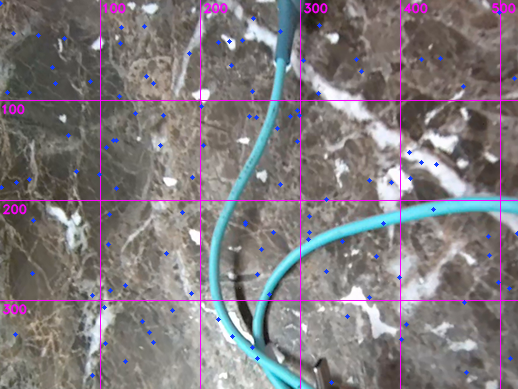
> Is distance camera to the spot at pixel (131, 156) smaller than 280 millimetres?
yes
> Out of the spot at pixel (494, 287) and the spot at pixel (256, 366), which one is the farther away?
the spot at pixel (256, 366)
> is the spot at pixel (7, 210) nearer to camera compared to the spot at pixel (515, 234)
no
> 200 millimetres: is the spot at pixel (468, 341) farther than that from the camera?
no
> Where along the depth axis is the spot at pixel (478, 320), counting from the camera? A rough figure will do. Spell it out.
one hundred two millimetres
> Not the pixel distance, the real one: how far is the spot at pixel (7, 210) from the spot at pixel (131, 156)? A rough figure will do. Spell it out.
seventy-five millimetres
